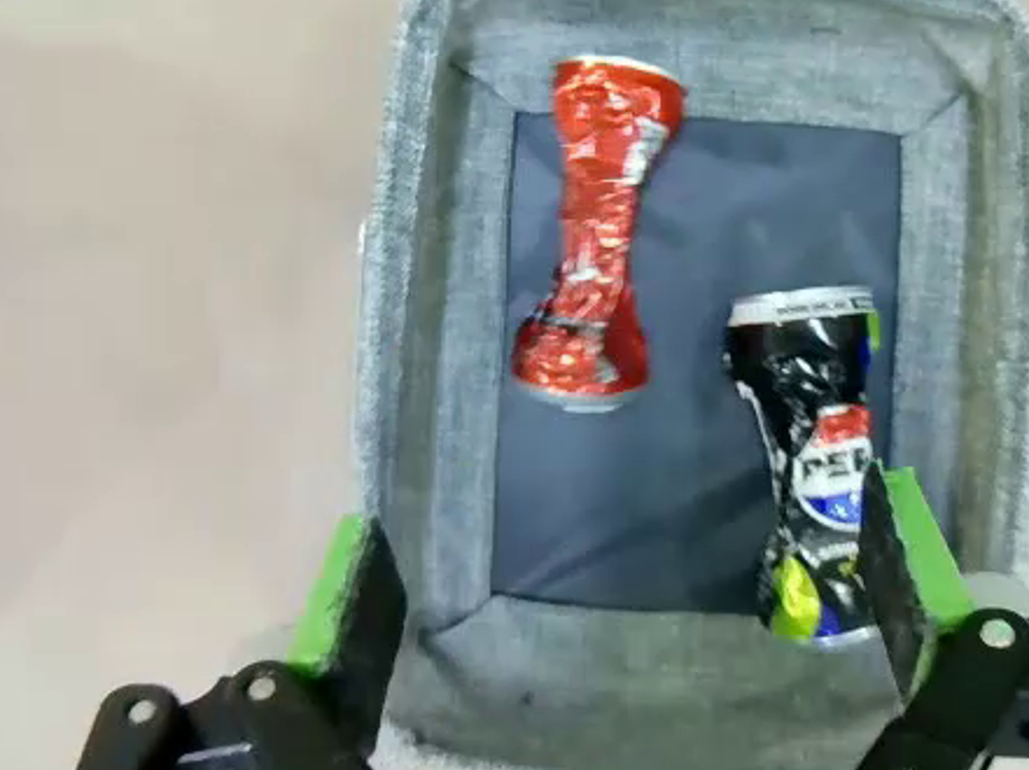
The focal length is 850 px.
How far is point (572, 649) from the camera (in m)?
0.32
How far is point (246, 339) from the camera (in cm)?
35.4
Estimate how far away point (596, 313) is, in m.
0.29
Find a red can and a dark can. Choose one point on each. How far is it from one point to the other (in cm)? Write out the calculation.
Red can: pixel (598, 236), depth: about 29.1 cm
Dark can: pixel (808, 465), depth: about 28.6 cm
Offset across the image: about 10.9 cm
Depth offset = 29.1 - 28.6 = 0.5 cm
Total distance = sqrt(offset across the image^2 + depth offset^2) = sqrt(10.9^2 + 0.5^2) = 10.9 cm
